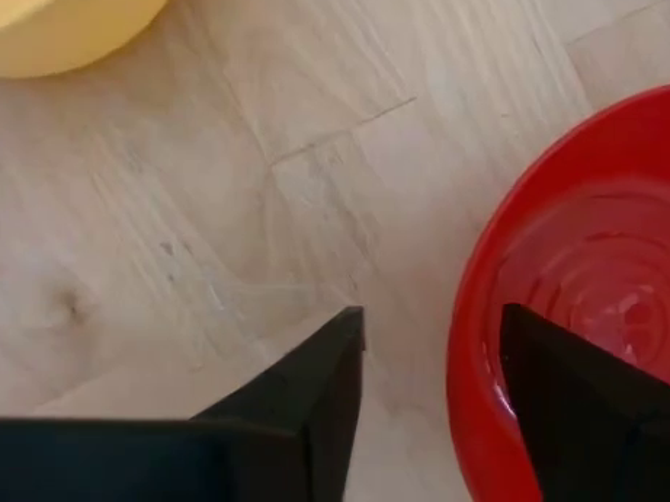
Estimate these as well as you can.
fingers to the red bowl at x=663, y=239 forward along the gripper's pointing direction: 0.029m.
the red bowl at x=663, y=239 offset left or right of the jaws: 0.069m to the right.
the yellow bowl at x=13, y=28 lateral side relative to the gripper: Left.
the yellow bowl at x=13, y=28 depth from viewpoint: 0.089m.
